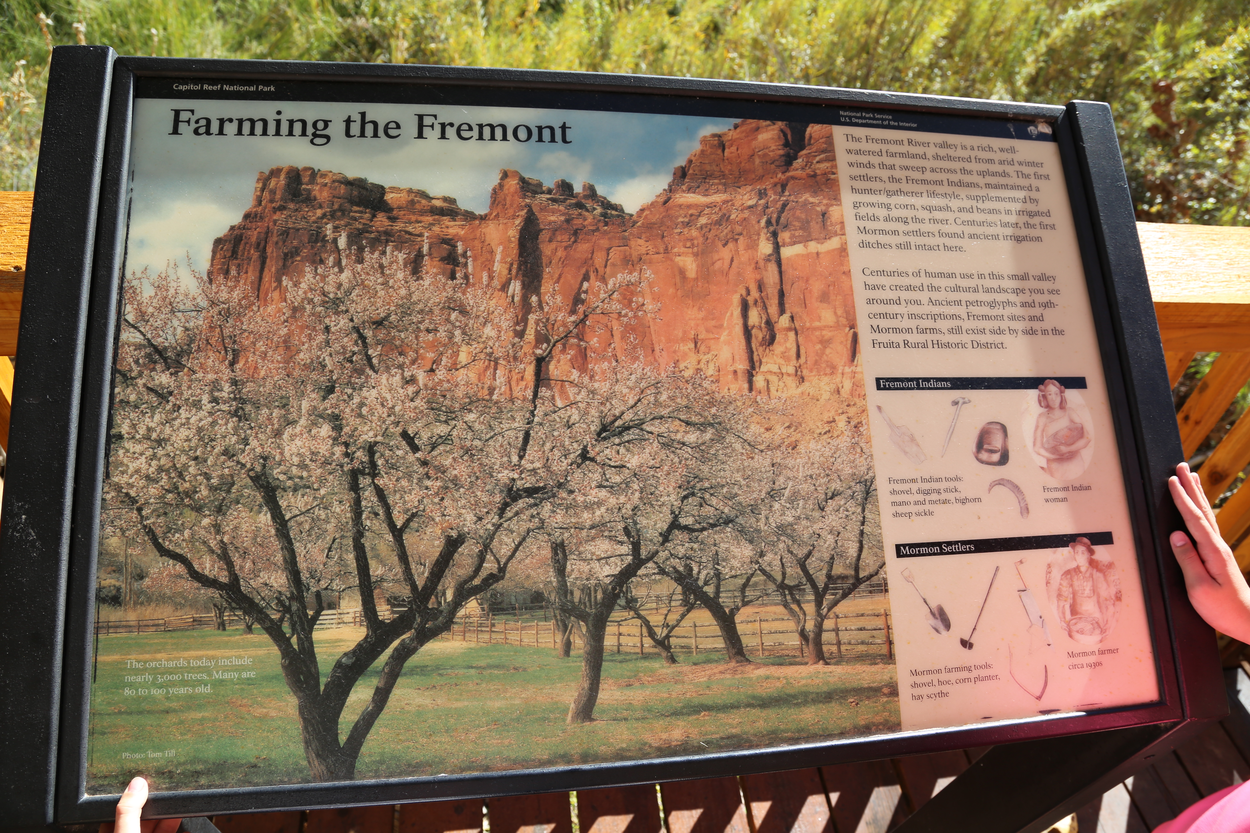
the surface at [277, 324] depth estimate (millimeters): 623
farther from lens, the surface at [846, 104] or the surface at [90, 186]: surface at [846, 104]
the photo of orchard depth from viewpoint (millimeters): 628
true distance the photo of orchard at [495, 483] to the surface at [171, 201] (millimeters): 373
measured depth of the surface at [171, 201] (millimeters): 630
